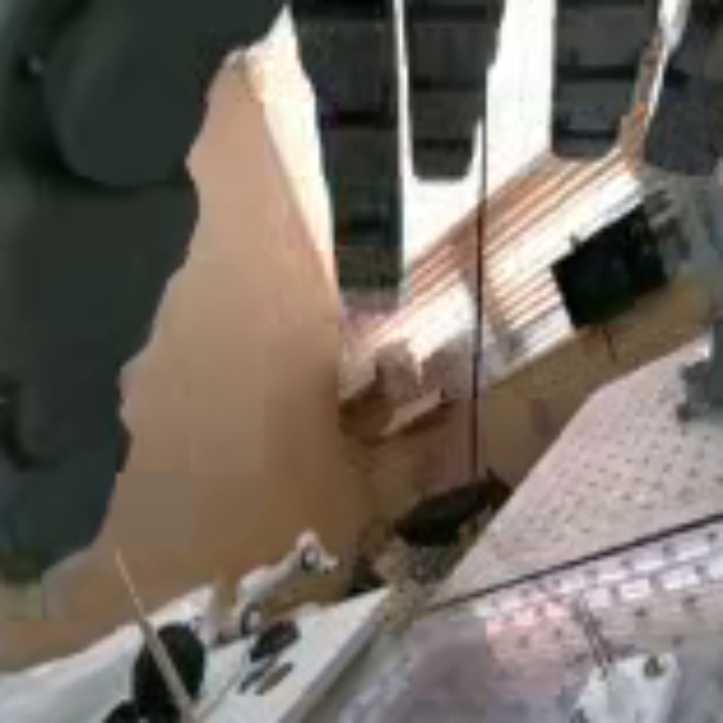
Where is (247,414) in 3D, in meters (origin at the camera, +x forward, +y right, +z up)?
(3.268, -0.566, -0.206)

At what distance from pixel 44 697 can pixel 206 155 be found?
295.2 centimetres

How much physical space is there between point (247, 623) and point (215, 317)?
1.22 meters

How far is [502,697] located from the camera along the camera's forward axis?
1.042 feet

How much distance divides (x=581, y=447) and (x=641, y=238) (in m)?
1.98

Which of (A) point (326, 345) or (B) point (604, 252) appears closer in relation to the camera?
(B) point (604, 252)

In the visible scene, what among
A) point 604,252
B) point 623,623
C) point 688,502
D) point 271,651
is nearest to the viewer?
point 623,623

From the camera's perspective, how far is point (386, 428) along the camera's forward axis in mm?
3404

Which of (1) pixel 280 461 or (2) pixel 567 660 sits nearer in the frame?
(2) pixel 567 660

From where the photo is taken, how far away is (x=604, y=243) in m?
2.44

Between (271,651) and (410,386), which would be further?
(410,386)

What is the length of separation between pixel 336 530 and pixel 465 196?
1.48m

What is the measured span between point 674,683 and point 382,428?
131.18 inches

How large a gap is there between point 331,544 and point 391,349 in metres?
0.87

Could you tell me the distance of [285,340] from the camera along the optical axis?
141.19 inches

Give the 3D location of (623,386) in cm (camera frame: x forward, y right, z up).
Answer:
(71.3, 30.4, -2.2)

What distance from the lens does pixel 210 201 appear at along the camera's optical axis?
353.0 centimetres

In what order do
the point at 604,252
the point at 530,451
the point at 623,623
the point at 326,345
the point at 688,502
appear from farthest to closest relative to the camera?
the point at 326,345 > the point at 530,451 > the point at 604,252 > the point at 688,502 > the point at 623,623

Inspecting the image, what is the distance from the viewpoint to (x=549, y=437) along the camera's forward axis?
9.366ft

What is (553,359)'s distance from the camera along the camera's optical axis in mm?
2765

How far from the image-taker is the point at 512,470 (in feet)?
9.93

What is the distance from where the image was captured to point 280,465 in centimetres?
331.1

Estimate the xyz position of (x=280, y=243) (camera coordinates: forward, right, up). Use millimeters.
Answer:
(3771, -462, 513)
